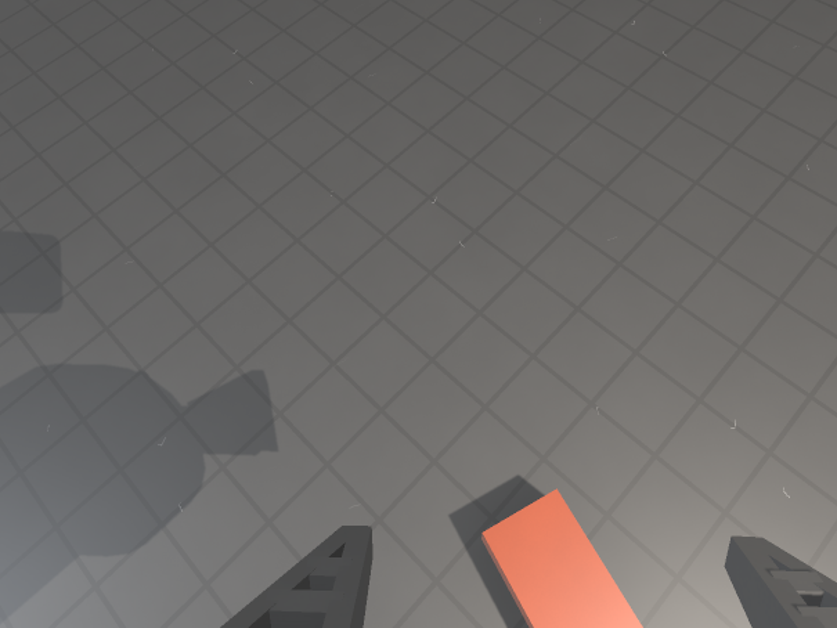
how far ahead along the gripper direction is the block
Give it in m. Just the number.
Answer:
0.145
How far does the point at (516, 280) lie from the point of view of this shot in m? Just the number.
Answer:
0.388
Relative to the hand, does the block fall on the left or right?
Answer:
right
What's the spacing between the jaw tips and the point at (774, 318) in m? Just the number.
Answer:
0.334
how far left or right do the fingers have to go to be in line with the point at (649, 256)
Give it in m. Just the number. Positive means left.
Answer:
-0.114
Is my end effector aligned on the point at (516, 280) inside 0.041 metres?
Answer:
No.
